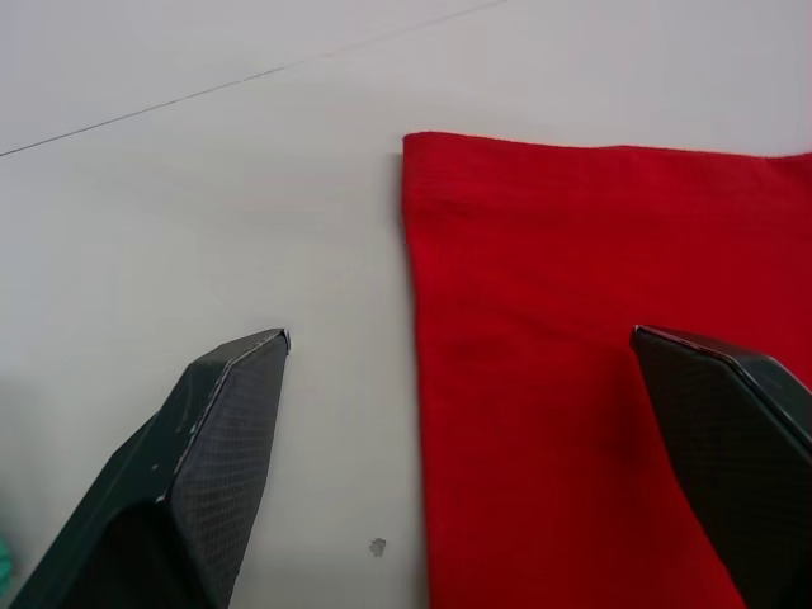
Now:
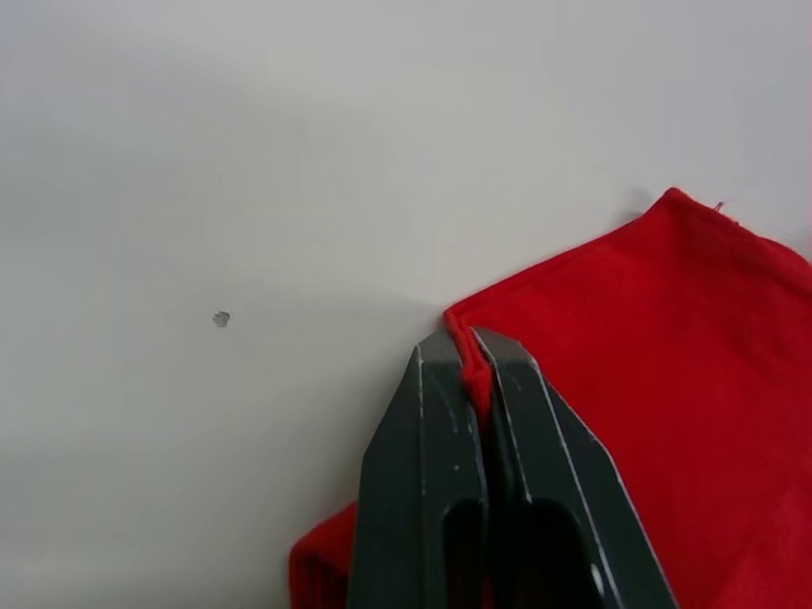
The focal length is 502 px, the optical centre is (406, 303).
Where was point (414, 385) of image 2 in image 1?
on the gripper
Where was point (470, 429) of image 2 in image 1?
on the gripper
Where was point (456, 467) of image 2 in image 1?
on the gripper
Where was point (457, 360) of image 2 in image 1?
on the gripper
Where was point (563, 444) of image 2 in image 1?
on the gripper
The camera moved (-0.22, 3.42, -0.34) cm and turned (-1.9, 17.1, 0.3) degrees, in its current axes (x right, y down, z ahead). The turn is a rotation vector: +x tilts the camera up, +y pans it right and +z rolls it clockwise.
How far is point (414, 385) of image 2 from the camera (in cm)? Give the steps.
Match in image 1: it moves with the camera, so can't triangulate
Depth by eye ≈ 6.9 cm
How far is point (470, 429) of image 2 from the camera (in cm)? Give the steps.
Match in image 1: it moves with the camera, so can't triangulate
Depth by eye ≈ 6.3 cm
